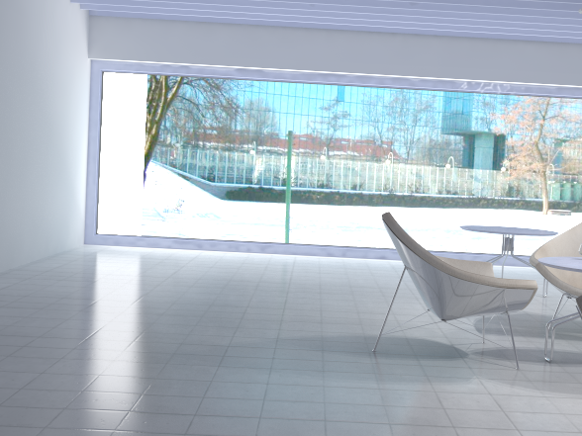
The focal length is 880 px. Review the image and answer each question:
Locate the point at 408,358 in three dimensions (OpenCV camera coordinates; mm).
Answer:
(617, 738, 4584)

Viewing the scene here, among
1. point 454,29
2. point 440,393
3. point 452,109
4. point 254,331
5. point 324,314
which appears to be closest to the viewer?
point 440,393

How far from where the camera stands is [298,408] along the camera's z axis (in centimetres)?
354

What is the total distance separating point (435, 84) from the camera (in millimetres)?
9503

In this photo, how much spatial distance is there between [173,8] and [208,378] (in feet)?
18.1

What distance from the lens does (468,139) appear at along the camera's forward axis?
36.6 ft

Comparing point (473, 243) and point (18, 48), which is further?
point (473, 243)

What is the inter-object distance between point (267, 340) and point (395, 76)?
206 inches

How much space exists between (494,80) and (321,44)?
190 centimetres

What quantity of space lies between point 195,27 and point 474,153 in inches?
157

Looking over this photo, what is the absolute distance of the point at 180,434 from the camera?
124 inches

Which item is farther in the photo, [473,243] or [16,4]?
[473,243]

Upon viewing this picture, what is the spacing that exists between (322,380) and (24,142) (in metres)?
4.48

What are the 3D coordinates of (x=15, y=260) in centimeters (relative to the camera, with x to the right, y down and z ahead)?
(-231, 36, 749)

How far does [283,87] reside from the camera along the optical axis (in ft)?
36.7

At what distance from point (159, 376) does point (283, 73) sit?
19.8 feet

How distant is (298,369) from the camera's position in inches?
167

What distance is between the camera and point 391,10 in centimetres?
827

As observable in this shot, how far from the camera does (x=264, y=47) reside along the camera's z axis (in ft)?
30.8

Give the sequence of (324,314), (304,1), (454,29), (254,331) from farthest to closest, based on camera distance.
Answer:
(454,29) → (304,1) → (324,314) → (254,331)

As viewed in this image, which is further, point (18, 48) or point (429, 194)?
point (429, 194)

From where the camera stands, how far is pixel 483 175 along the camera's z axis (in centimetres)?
1117

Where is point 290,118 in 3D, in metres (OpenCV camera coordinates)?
(0.00, -1.27, 11.20)
